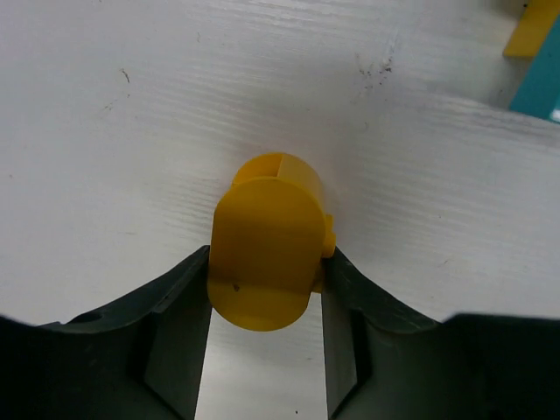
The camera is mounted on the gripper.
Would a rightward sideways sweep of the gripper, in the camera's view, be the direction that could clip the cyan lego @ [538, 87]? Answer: Yes.
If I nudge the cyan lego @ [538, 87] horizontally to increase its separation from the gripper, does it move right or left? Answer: Right.
